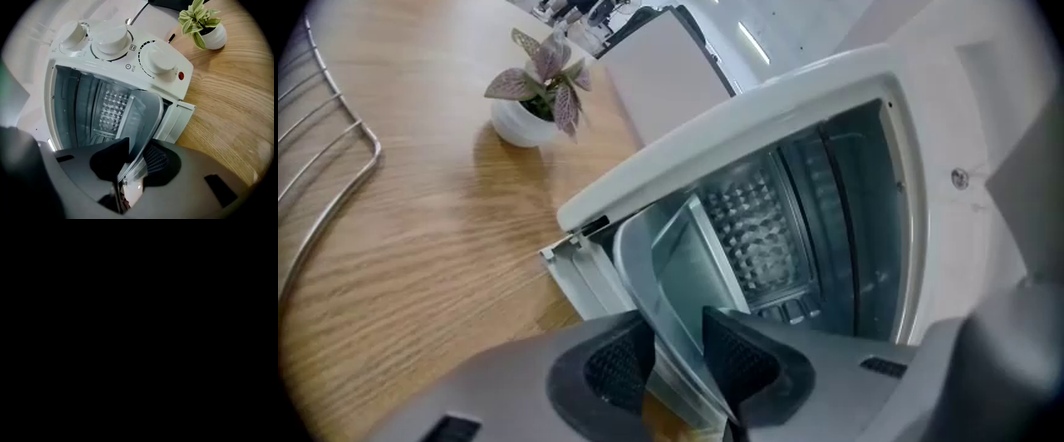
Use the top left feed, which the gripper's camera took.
Identify the one closer to the camera: pixel x=164, y=129 or pixel x=94, y=119.
(A) pixel x=164, y=129
(B) pixel x=94, y=119
(A) pixel x=164, y=129
Camera-to-pixel x=178, y=87 range?
(A) 0.17 m
(B) 0.09 m
(B) 0.09 m
Calculate the distance from pixel x=151, y=73 to pixel x=164, y=129.
(A) 0.17 m
(B) 0.09 m
(B) 0.09 m
Distance, pixel x=184, y=114 to pixel x=99, y=117?
(A) 0.67 m
(B) 0.38 m
(B) 0.38 m
How far away from the viewer does pixel x=184, y=114 sit?
(A) 0.08 m
(B) 0.13 m
(A) 0.08 m
Pixel x=151, y=73 is how far from the camera?
(A) 0.04 m
(B) 0.14 m
(C) 0.02 m
(D) 0.07 m
(D) 0.07 m
Is the distance from the camera to pixel x=99, y=117 smaller than the distance from the camera to pixel x=194, y=112?
(A) No
(B) Yes
(A) No
